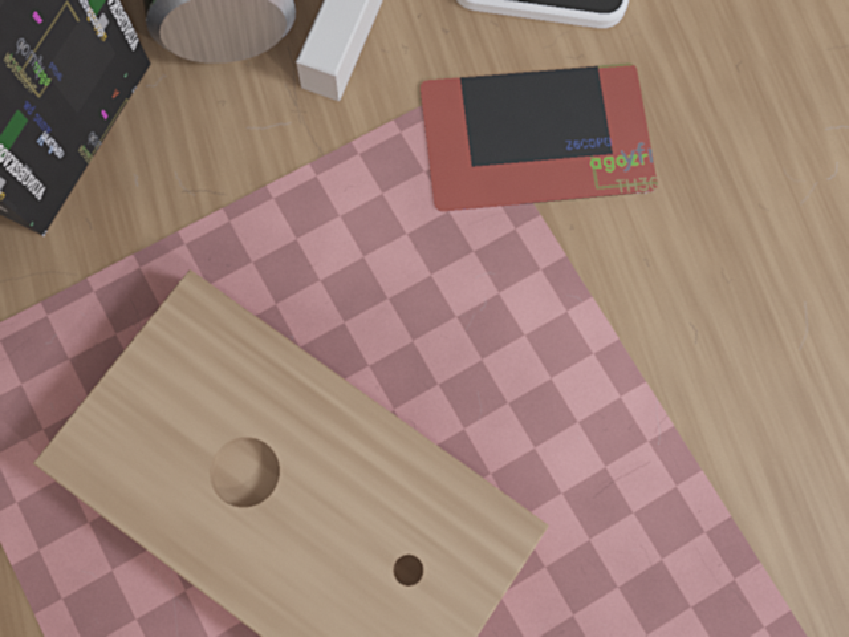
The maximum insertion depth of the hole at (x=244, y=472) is 0.7 centimetres.
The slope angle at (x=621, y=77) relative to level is 0 deg.
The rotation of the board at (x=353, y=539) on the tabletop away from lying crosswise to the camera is 35 deg.
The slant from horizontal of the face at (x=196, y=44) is 90 deg.
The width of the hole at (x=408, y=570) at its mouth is 1.0 centimetres.
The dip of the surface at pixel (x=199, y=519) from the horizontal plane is 0 deg.
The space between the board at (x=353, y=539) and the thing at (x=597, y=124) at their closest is 7.4 centimetres.
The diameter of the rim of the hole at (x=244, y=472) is 2.3 centimetres.
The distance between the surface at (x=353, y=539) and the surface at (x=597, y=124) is 18.1 centimetres.
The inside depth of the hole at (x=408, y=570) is 1.0 centimetres.
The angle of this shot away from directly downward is 13 deg.
